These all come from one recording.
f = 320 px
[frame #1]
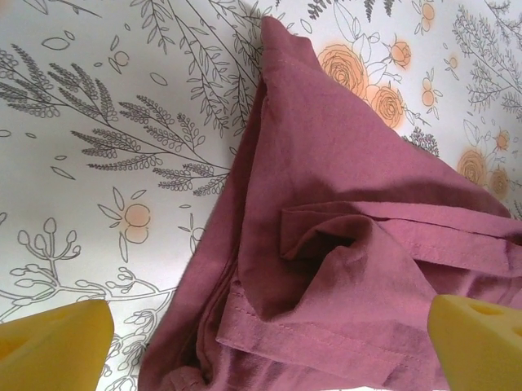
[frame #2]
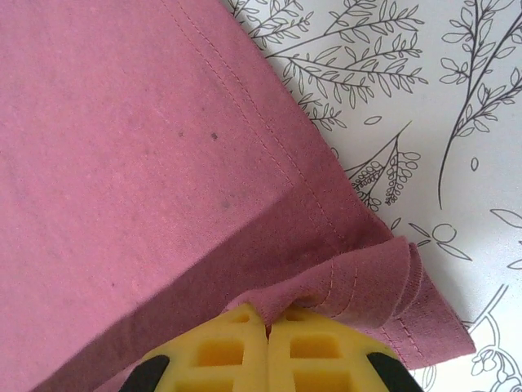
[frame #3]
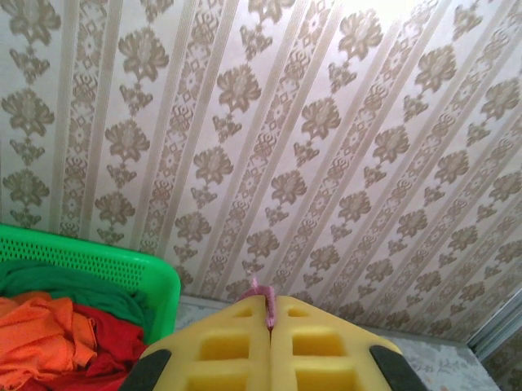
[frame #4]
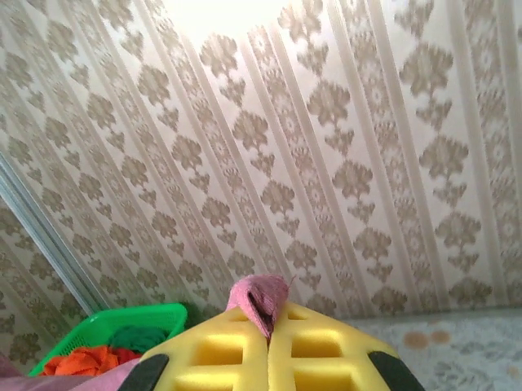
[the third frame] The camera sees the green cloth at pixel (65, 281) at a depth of 53 cm.
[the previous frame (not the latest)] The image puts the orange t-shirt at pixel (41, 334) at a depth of 37 cm.
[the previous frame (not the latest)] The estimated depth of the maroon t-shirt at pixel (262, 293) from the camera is 9 cm.
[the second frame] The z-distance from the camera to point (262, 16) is 12 cm.
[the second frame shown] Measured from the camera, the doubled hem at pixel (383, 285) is 9 cm away.
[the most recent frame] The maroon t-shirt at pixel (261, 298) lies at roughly 8 cm from the camera.
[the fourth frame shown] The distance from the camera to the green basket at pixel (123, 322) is 85 cm.
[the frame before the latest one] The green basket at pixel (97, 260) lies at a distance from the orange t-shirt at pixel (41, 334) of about 20 cm.
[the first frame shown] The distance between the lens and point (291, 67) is 14 cm.
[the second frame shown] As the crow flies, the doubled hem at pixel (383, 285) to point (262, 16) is 10 cm.
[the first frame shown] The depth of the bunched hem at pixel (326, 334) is 17 cm.
